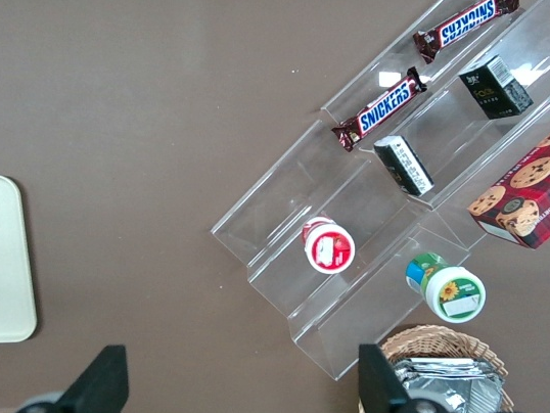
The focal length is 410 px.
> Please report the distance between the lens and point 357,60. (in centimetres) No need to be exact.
around 59 cm
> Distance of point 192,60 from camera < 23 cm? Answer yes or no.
no
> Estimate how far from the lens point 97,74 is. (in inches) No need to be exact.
around 23 in
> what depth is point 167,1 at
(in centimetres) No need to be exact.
around 57 cm
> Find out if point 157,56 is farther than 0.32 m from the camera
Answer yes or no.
yes
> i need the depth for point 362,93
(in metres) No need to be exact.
around 0.59 m
